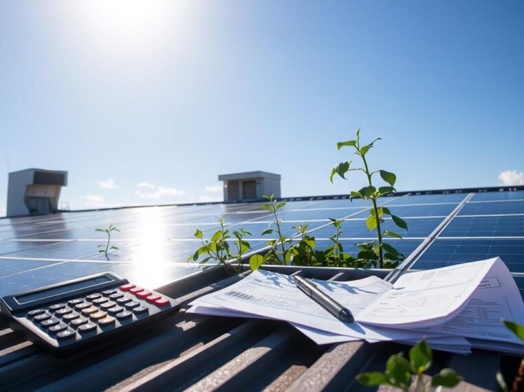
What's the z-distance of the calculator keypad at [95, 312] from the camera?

Somewhere near 42.2 cm.

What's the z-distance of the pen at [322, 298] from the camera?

Somewhere near 43.9 cm.

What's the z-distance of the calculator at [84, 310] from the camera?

Somewhere near 43.0 cm.

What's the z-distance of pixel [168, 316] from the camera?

Somewhere near 43.8 cm.

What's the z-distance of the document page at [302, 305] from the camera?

Somewhere near 44.2 cm.

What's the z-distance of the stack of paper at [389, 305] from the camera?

Somewhere near 41.5 cm.

